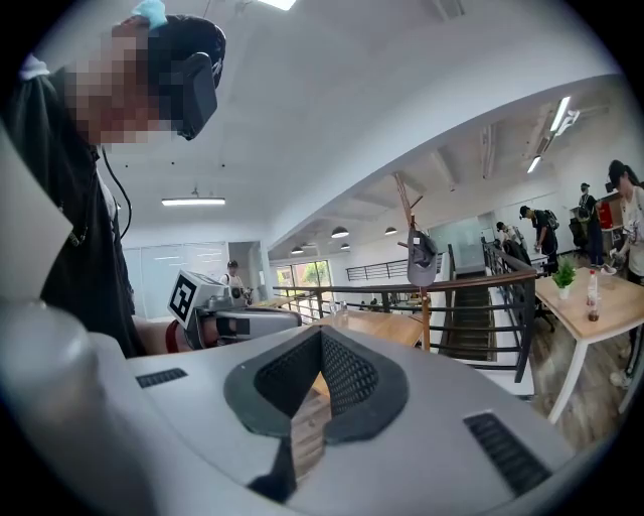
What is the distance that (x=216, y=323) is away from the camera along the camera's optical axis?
169mm

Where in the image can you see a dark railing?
(503, 278)

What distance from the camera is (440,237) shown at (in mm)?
6042

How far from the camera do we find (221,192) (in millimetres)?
3419

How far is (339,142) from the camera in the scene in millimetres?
1775

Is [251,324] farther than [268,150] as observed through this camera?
No

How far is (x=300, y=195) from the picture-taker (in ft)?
8.573

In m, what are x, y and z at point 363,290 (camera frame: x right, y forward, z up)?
(0.464, 1.679, -0.406)

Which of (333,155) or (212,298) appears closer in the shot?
(212,298)

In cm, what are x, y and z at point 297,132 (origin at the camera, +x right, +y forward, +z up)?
(-46.6, 232.4, 222.9)

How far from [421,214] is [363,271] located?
173.19 inches

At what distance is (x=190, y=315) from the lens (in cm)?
15.7

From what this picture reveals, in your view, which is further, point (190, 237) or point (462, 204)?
point (462, 204)

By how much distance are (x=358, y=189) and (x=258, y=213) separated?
3318 millimetres

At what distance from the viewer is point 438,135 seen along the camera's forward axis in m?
0.845

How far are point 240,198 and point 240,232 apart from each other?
0.963 meters

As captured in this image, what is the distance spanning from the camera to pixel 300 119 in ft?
6.764

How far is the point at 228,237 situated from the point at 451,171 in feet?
22.171

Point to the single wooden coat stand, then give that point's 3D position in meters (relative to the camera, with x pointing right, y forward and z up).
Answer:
(406, 202), at (0.429, 0.709, 0.273)
